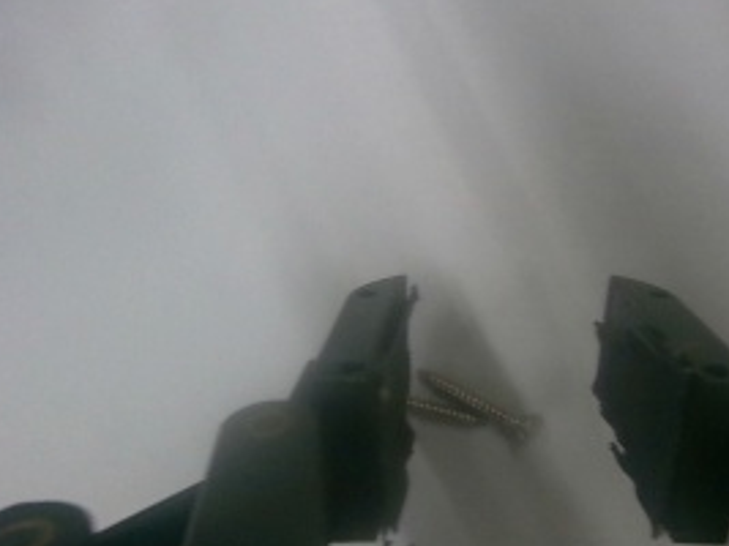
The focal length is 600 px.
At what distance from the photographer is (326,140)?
13.0 centimetres

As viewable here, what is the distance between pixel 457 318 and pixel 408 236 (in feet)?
0.065

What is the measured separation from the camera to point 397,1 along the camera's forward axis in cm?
13.4

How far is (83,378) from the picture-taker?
128mm

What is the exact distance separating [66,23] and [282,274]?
0.248 feet

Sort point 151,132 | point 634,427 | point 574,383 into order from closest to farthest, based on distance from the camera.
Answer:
point 634,427 → point 574,383 → point 151,132

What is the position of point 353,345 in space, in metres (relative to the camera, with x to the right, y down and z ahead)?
(-0.001, 0.010, 0.080)

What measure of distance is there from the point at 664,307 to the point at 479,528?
0.191 feet

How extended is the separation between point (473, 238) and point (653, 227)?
3.8 cm

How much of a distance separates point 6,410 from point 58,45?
0.259 ft

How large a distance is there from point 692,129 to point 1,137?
148 mm

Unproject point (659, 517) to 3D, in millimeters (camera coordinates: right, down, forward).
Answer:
(39, 32, 72)

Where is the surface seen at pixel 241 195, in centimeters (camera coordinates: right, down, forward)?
(-2.5, -1.6, 13.0)

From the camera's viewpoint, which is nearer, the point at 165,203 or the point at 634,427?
the point at 634,427

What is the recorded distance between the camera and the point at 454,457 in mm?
114

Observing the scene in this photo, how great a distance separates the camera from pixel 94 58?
14.0 cm

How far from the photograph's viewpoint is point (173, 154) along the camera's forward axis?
5.26 inches

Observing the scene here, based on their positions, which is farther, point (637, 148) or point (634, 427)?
point (637, 148)

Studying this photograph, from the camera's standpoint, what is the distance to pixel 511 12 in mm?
130

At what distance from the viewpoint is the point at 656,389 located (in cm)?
7.2

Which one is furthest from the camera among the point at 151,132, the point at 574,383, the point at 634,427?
the point at 151,132

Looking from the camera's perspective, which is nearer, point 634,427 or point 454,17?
point 634,427

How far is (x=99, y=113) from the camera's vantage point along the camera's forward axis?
13.8 cm
